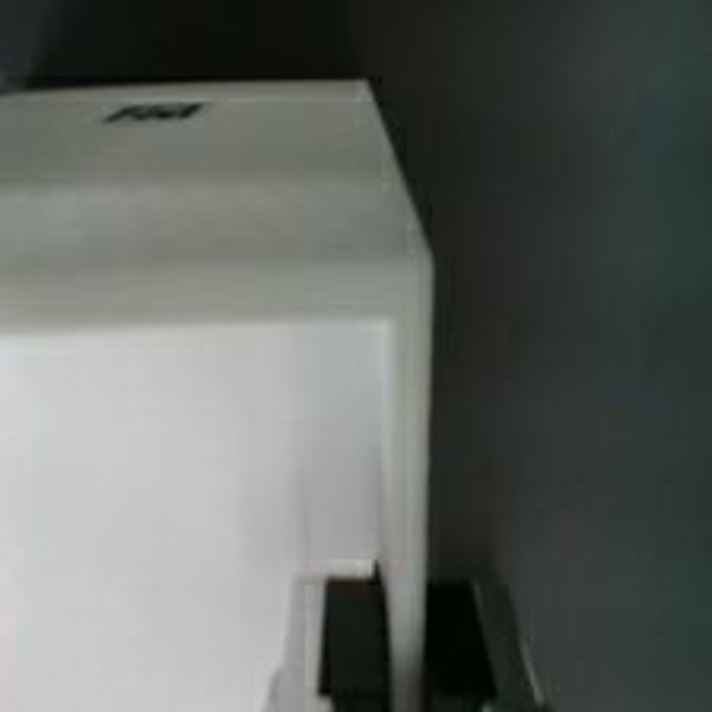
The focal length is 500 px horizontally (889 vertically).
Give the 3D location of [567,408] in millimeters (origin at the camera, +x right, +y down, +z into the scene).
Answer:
(81, 13, 199)

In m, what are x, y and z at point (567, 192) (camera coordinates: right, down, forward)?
(0.074, -0.032, 0.181)

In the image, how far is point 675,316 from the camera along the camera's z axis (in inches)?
7.62

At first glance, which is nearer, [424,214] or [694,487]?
[424,214]

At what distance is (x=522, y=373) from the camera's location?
0.640 feet

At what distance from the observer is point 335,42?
0.166 metres

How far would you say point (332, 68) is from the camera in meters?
0.168

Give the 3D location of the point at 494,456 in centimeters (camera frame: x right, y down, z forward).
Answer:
(5.3, 2.4, 20.1)

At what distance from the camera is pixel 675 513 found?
0.693 ft

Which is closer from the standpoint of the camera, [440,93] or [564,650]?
[440,93]

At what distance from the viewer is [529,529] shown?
0.685 ft

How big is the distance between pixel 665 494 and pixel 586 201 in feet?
0.270

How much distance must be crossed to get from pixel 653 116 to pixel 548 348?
0.058 meters

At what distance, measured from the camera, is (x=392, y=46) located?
168mm

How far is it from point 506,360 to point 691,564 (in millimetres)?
102

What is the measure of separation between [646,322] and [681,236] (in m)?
0.021

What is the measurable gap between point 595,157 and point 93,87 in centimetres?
17.1

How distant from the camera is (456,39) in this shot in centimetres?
16.9

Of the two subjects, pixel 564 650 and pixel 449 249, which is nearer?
pixel 449 249

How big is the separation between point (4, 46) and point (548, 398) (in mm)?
203

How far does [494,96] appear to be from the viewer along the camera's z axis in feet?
0.568
